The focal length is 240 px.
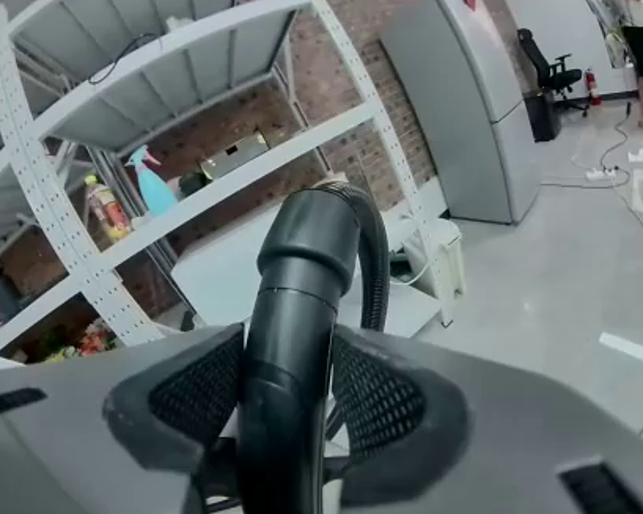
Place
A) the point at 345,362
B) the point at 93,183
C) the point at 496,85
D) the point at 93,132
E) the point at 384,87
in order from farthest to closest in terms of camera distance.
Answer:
1. the point at 384,87
2. the point at 496,85
3. the point at 93,132
4. the point at 93,183
5. the point at 345,362

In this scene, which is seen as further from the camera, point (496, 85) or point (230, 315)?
point (496, 85)

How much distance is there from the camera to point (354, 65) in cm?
56.9

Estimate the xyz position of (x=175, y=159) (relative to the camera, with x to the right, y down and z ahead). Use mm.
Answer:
(-730, -470, 975)

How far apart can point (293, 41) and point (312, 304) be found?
5.096ft

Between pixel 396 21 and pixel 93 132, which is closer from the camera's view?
pixel 93 132

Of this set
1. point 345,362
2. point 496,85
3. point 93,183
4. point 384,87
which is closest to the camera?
point 345,362

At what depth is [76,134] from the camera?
17.85 inches

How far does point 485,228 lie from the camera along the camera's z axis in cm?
148.4

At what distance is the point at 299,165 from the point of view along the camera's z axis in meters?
1.246

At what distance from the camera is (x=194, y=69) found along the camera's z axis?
56.8 cm

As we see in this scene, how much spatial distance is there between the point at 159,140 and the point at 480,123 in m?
1.730

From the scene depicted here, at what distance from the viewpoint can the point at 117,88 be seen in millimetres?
401

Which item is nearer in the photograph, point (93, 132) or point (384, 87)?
point (93, 132)

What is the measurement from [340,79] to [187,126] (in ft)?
3.129

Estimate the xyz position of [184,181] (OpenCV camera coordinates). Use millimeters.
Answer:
(-354, -187, 527)

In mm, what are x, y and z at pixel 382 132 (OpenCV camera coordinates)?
(202, -380, 670)

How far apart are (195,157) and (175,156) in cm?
10.6

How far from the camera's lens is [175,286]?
3.481 ft

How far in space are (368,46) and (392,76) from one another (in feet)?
0.870

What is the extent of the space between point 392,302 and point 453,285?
1.074 ft

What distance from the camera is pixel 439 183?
5.550 feet

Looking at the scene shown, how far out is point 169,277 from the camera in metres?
1.038
